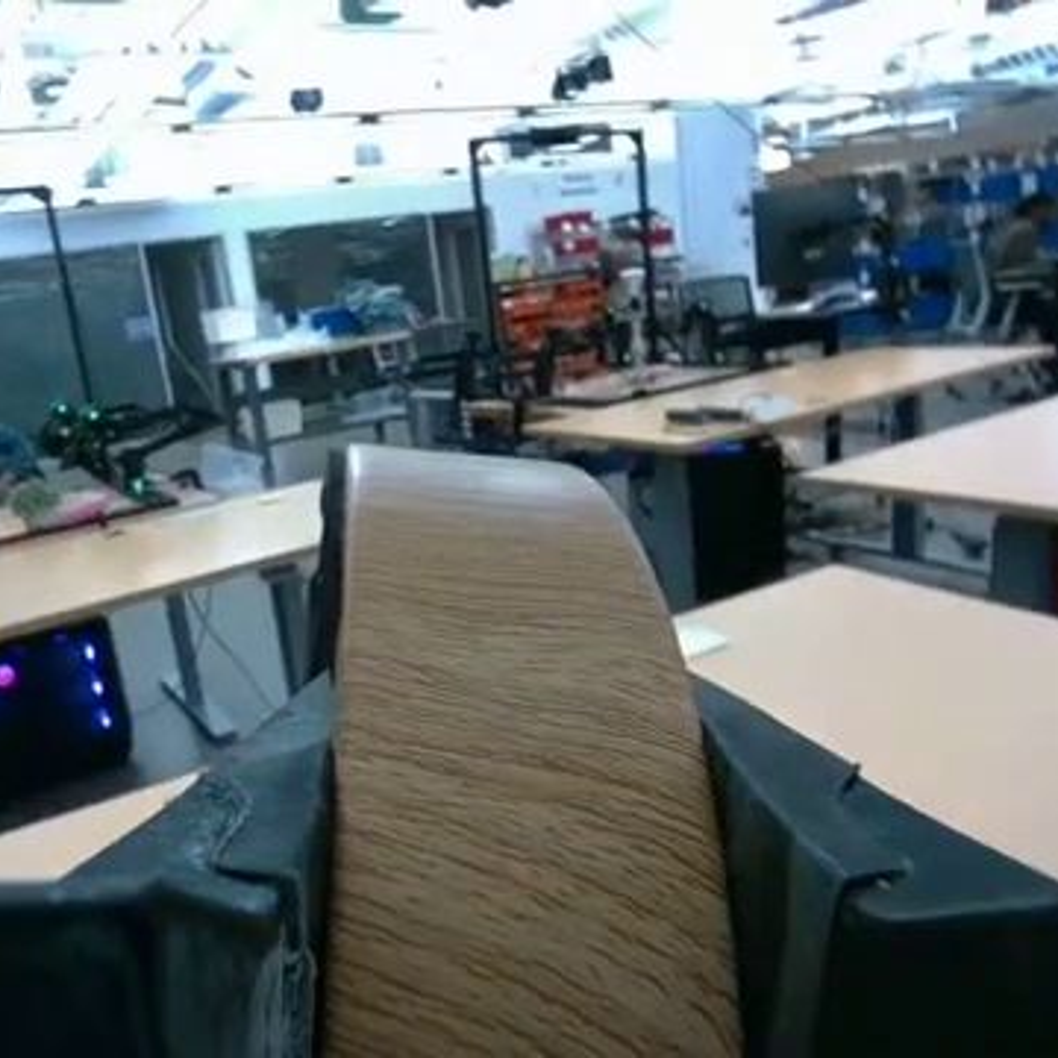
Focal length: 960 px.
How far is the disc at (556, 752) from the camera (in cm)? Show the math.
Actual size ≈ 3.5 cm
Edges: (333, 752), (700, 752)
Apparent size = 700 - 333 = 367 px
Depth = focal length · actual size / apparent size = 960 · 3.5 / 367 = 9.2 cm
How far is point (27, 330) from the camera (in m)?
4.878
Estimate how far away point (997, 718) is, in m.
1.060
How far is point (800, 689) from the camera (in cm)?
119.6
